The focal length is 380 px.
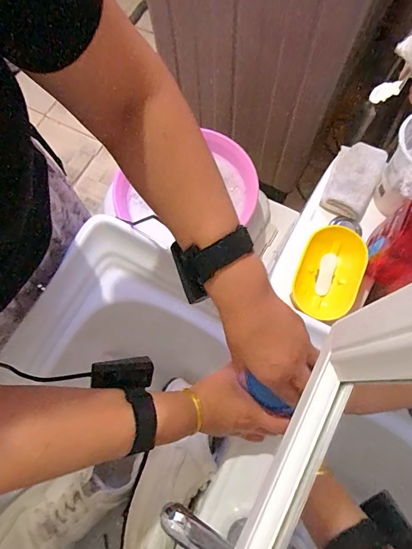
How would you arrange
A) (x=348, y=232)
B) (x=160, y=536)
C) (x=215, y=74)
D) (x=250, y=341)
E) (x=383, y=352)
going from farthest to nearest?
(x=215, y=74) > (x=348, y=232) > (x=160, y=536) > (x=250, y=341) > (x=383, y=352)

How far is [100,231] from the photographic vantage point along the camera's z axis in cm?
59.7

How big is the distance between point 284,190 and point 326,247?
807 millimetres

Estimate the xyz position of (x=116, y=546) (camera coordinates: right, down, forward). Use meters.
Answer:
(-0.140, 0.425, 0.587)

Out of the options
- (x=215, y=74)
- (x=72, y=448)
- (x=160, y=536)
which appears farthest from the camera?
(x=215, y=74)

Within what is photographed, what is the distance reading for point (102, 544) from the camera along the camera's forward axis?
58.4 cm

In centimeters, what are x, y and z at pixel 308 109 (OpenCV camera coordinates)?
(30.4, -48.9, 111.3)

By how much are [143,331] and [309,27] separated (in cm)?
75.2

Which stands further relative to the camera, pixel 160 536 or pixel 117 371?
pixel 160 536

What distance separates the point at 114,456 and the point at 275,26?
916 millimetres

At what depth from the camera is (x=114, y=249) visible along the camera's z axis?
1.993 feet

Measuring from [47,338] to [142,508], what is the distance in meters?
0.302

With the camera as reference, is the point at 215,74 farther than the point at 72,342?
Yes

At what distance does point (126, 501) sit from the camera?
542 mm

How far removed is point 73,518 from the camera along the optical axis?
0.503 meters

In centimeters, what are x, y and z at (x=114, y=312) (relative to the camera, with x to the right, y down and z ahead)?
(-15.3, 6.3, 62.4)

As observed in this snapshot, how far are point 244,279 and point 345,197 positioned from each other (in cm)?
37.5

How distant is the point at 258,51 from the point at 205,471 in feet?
3.073

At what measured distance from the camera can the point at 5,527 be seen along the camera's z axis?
49.4 centimetres

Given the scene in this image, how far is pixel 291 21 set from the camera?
823 millimetres

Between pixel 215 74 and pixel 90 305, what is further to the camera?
pixel 215 74

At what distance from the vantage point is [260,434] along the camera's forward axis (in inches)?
18.93

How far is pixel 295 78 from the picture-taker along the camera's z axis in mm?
1003
